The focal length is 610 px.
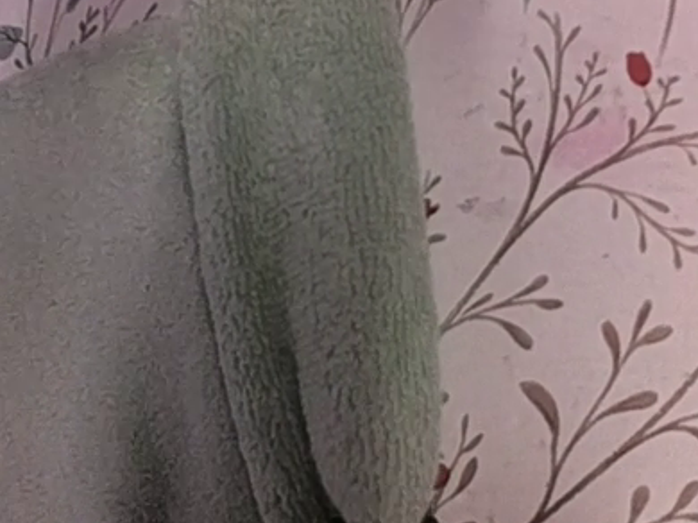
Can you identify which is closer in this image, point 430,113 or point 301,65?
point 301,65

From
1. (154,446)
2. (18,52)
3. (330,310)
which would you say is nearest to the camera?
(330,310)

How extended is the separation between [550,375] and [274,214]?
5.6 centimetres

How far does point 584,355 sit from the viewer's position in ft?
0.336

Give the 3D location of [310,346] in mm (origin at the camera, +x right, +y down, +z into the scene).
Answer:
(-6, 13, 93)

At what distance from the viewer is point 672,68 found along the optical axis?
0.356 ft

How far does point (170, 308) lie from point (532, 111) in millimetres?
82

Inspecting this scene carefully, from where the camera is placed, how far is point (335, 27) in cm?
10.5

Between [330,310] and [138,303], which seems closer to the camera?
[330,310]

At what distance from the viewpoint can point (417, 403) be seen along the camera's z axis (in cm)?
8.9

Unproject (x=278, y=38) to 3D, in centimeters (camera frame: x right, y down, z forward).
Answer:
(-1.3, -4.0, 10.4)

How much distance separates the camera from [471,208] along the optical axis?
0.383ft

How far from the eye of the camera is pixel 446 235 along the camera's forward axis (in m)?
0.117

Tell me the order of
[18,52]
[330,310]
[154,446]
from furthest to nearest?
[18,52] → [154,446] → [330,310]

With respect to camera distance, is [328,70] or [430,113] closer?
[328,70]

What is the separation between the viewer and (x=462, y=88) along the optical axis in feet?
0.406

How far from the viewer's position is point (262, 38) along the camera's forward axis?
10.4 centimetres

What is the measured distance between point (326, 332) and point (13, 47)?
177 millimetres

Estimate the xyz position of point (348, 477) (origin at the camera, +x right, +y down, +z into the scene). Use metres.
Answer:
(0.000, 0.031, 0.085)

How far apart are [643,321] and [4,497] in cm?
14.6

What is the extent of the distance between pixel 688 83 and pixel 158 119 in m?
0.114

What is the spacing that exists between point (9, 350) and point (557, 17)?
5.82 inches

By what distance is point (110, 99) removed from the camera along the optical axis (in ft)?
0.453
